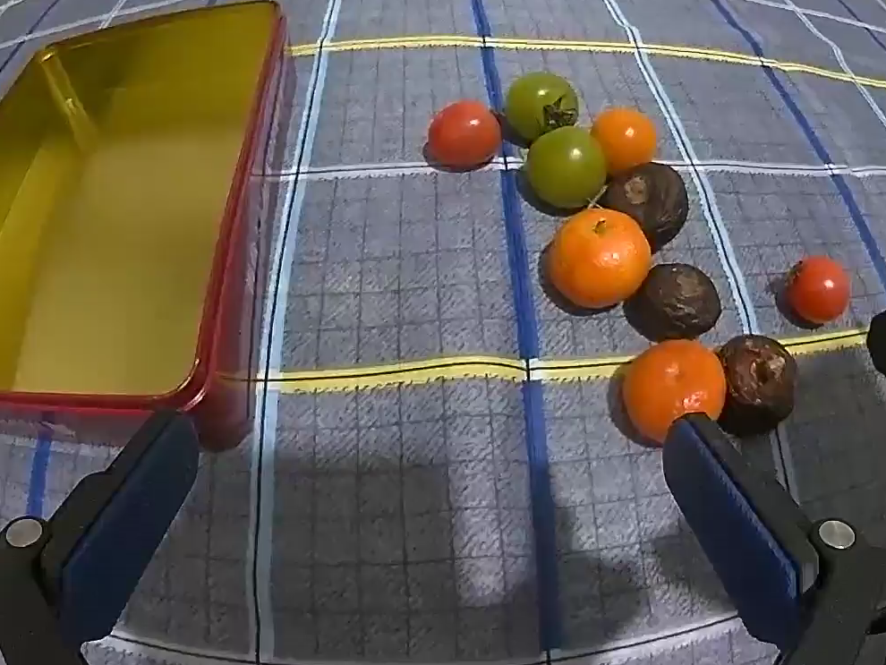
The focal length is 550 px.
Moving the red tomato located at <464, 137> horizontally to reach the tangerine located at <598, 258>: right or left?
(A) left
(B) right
B
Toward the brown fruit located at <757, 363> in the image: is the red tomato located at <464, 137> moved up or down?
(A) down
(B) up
A
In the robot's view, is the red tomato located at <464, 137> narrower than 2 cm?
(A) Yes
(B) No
B
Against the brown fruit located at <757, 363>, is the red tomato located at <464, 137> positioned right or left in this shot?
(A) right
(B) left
B
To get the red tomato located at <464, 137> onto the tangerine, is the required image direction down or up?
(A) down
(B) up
A
